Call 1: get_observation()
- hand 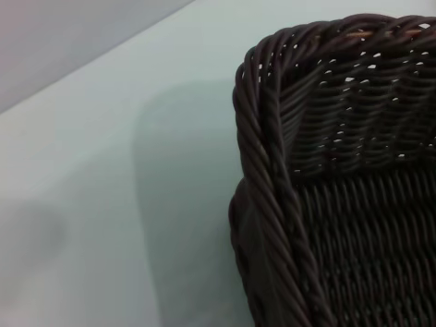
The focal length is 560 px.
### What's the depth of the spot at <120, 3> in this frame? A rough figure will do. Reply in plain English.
Depth: 290mm.

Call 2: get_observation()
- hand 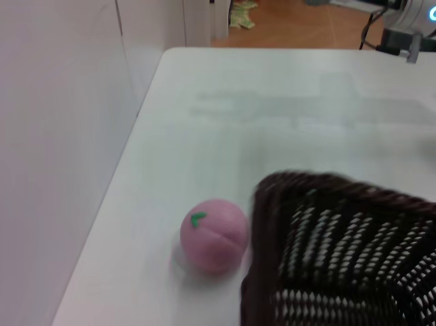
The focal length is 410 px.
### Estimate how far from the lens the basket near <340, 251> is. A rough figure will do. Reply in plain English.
Its depth is about 339mm.

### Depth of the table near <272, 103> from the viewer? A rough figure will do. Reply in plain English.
About 589mm.

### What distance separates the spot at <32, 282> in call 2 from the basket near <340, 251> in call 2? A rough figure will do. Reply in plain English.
Just about 240mm.

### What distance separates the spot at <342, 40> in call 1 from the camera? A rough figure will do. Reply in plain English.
Around 251mm.

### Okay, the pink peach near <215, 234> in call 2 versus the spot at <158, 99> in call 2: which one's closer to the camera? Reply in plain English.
Looks like the pink peach near <215, 234> in call 2.

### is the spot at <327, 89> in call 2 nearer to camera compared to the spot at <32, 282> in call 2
no

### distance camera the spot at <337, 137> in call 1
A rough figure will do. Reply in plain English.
Around 303mm.

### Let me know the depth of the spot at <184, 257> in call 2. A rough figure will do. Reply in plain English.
398mm, roughly.

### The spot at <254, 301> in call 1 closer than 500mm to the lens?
yes

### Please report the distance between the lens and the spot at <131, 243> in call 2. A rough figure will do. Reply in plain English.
Looks like 410mm.

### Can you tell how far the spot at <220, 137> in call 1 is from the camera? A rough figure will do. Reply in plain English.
Estimated at 319mm.

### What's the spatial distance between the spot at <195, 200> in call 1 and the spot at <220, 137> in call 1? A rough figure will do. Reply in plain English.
They're about 42mm apart.

